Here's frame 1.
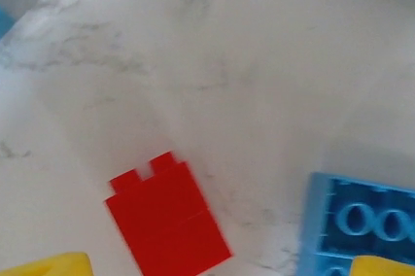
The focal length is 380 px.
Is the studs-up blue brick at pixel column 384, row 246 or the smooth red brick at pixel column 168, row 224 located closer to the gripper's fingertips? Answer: smooth red brick
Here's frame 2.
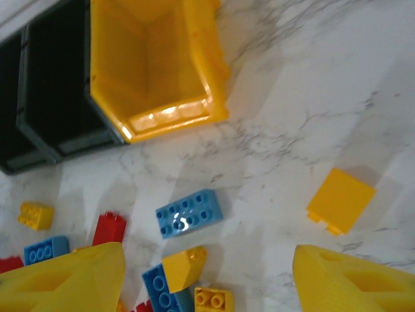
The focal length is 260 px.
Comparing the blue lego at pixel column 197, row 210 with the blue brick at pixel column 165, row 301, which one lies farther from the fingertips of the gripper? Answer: blue brick
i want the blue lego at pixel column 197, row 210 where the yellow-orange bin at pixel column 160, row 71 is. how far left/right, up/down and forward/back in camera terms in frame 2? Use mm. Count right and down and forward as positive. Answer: (-49, -157, 67)
